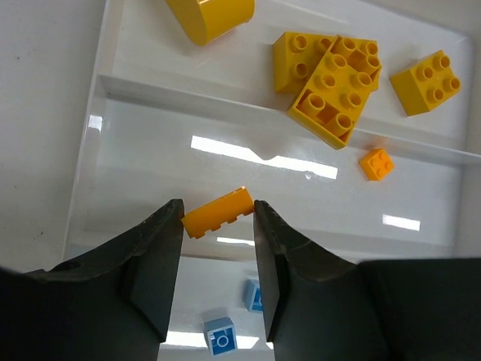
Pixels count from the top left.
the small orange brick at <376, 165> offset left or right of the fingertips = right 9.9 centimeters
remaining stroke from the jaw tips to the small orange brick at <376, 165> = 5.4 centimeters
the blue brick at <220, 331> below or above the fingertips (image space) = below
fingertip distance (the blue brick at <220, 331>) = 8.0 centimeters
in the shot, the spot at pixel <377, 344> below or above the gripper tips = below
